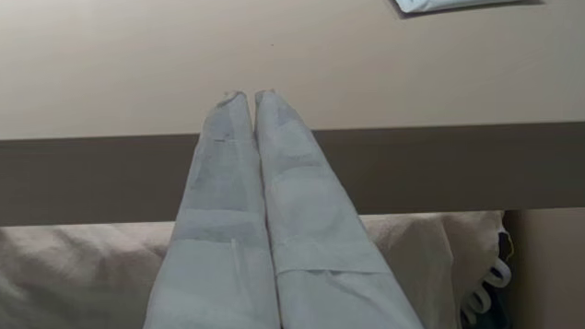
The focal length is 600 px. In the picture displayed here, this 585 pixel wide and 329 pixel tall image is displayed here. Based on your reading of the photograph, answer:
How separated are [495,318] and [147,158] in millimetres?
604

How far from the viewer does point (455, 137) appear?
1.388 feet

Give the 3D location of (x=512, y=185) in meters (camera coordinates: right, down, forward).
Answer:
(0.158, 0.015, 0.472)

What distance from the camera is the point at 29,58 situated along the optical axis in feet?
1.418

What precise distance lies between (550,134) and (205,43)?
25.1 centimetres

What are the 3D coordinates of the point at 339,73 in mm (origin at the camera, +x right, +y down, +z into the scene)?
(31, -67, 444)

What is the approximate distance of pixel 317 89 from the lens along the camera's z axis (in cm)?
42.9

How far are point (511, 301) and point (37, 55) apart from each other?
0.665 metres

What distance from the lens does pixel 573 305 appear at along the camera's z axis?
0.714 m

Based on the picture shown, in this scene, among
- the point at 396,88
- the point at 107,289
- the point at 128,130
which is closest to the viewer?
the point at 128,130

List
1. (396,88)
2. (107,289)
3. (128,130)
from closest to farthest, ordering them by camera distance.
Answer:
(128,130)
(396,88)
(107,289)

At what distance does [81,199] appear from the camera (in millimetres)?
422

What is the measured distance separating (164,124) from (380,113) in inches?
5.76

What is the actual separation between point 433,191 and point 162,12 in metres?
0.256

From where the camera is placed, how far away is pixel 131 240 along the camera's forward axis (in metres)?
0.711

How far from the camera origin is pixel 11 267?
0.695m

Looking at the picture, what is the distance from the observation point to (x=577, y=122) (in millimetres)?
429

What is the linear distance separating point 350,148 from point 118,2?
23.8 centimetres

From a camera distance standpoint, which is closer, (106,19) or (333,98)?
(333,98)

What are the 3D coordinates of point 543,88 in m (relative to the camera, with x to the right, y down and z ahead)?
(0.171, -0.054, 0.449)

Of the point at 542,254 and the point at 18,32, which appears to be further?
the point at 542,254

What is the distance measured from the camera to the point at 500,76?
0.455 m
